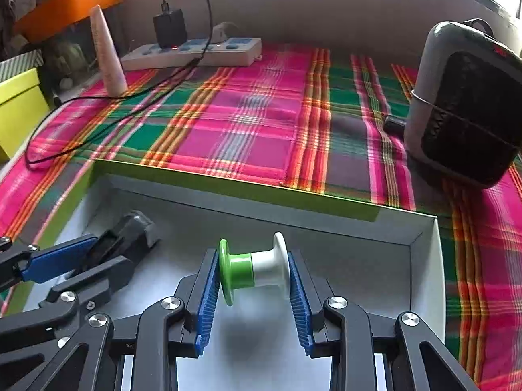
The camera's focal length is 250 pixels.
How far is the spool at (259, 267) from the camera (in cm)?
10.7
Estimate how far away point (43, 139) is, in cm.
26.3
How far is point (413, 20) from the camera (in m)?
0.297
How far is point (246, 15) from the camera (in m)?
0.395
